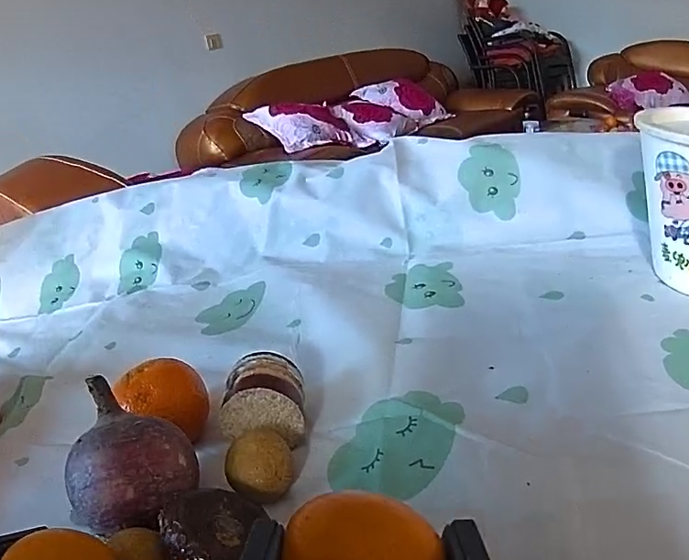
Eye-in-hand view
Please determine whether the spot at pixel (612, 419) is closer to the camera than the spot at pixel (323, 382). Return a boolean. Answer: true
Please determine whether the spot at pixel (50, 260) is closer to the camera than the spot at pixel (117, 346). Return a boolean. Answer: false
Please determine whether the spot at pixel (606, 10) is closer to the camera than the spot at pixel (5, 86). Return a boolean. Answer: false
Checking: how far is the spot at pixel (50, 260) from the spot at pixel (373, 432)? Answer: 40.3 cm
